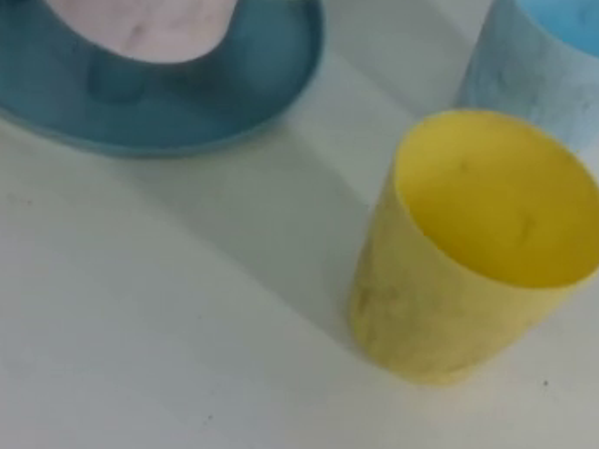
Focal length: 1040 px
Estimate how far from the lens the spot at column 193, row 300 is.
Around 0.392m.

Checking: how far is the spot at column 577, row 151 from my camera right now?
0.463m, roughly.

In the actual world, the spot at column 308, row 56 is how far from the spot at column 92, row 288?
Roughly 0.167m in a straight line.

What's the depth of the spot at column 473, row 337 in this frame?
That's 0.354m.

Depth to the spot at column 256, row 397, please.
Estimated at 0.374m.

